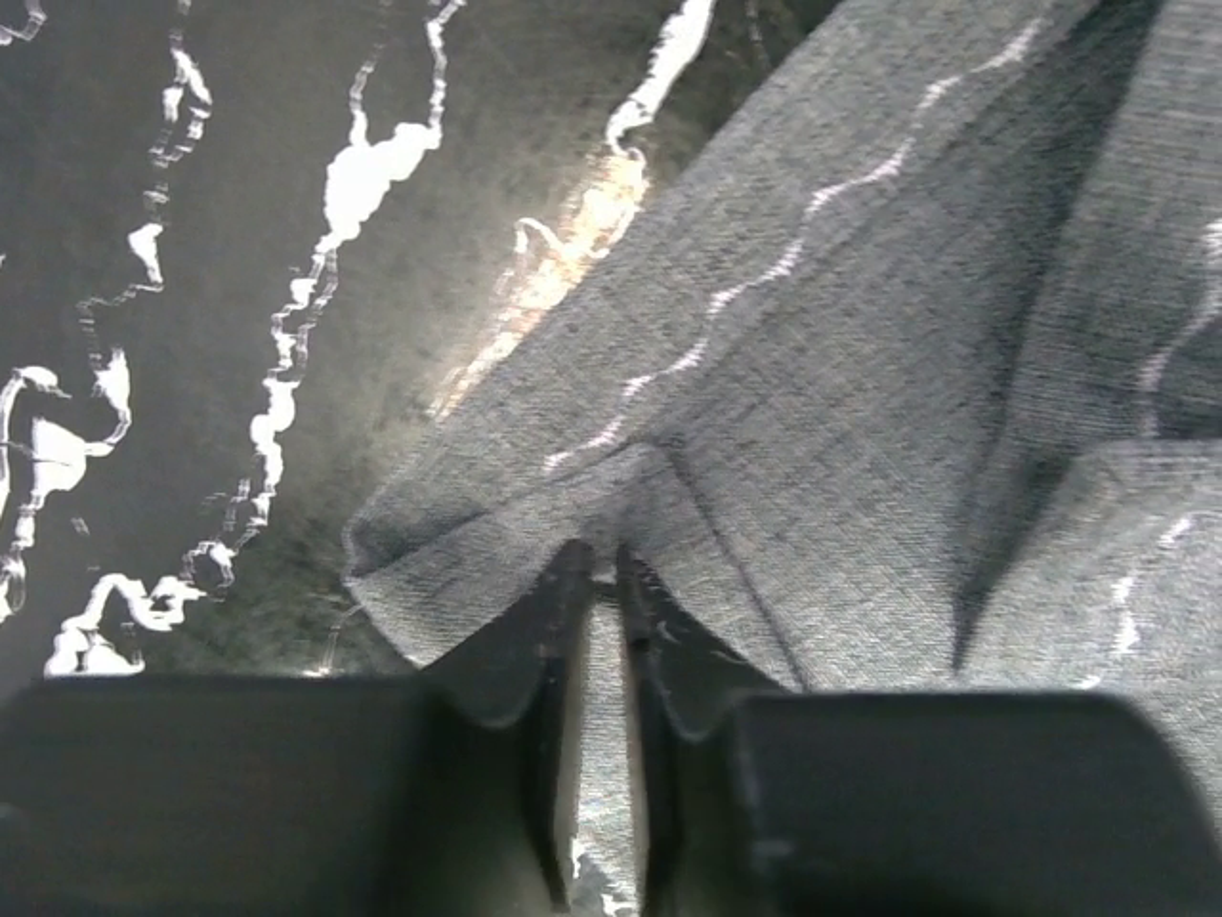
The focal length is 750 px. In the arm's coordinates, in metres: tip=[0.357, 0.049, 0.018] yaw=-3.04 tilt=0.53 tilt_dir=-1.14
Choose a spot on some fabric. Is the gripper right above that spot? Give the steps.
Fabric: pixel (884, 386)
Spot straight below the gripper: (606, 557)
Offset right in the picture ≈ 0.049 m
Offset up in the picture ≈ 0.038 m
Picture right, in the arm's axes = (cos(yaw), sin(yaw)) = (cos(-3.04), sin(-3.04)) = (-0.995, -0.101)
Picture up, in the arm's axes = (-sin(yaw), cos(yaw)) = (0.101, -0.995)
Move = offset right × picture right + offset up × picture up = 0.049 × (-0.995, -0.101) + 0.038 × (0.101, -0.995) = (-0.045, -0.043) m
Goal = tip + move = (0.357, 0.049) + (-0.045, -0.043) = (0.312, 0.006) m
Length of the move = √((-0.045)² + (-0.043)²) = 0.062 m
Lined up (within 0.02 m)? 0.062 ≥ 0.02, so no
